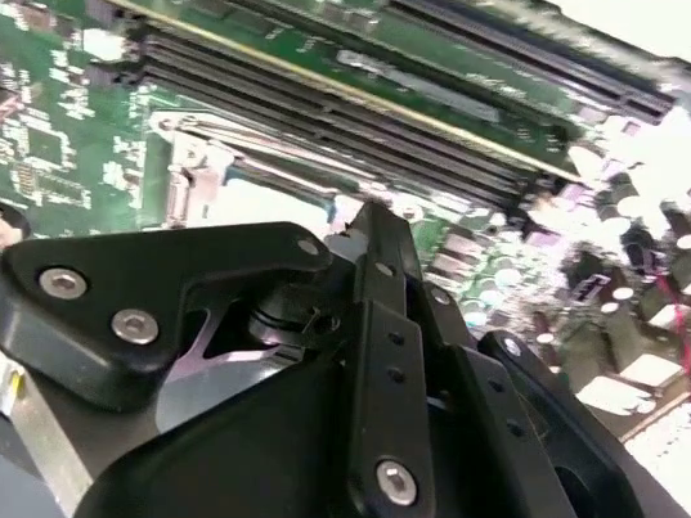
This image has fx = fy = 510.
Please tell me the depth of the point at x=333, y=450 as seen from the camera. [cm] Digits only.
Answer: 7.1
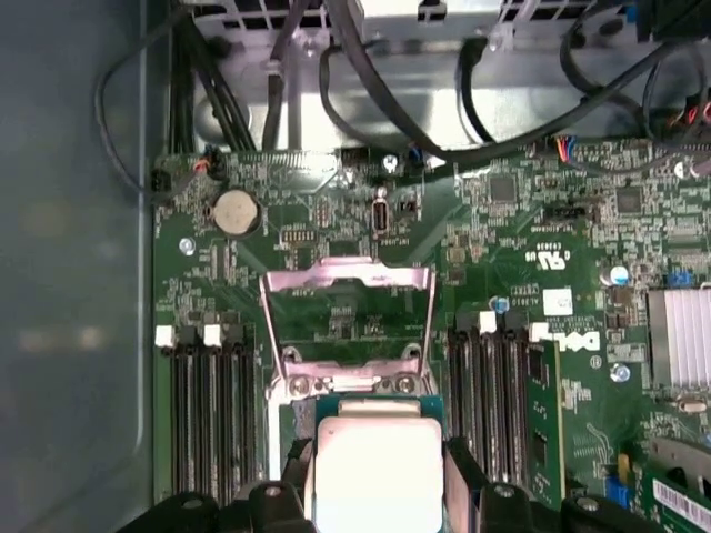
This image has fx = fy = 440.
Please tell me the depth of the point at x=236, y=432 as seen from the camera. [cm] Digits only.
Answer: 19.9
